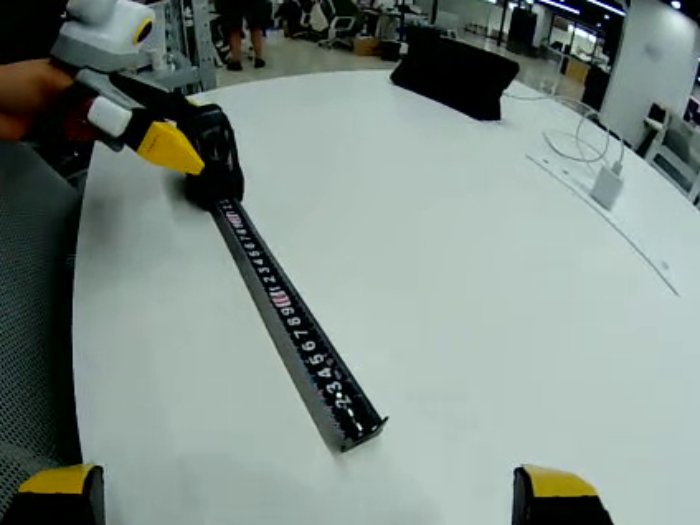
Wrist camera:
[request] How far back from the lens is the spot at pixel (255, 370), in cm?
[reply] 19.2
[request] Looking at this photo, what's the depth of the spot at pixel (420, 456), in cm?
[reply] 16.5
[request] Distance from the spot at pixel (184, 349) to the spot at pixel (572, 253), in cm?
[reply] 36.2
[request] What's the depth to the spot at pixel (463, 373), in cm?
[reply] 20.5
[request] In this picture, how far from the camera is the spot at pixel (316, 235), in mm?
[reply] 284
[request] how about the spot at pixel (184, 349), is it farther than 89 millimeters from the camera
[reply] yep
